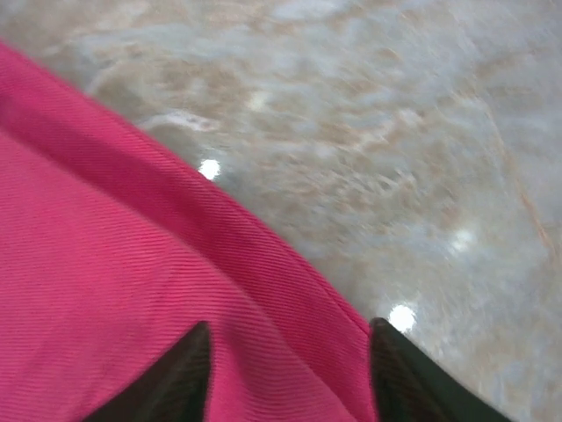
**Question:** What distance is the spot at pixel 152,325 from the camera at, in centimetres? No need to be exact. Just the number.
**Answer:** 13

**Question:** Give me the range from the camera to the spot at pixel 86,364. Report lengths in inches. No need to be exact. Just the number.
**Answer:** 5

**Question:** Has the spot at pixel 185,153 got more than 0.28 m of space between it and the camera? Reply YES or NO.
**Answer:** NO.

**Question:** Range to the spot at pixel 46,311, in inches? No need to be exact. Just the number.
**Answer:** 5

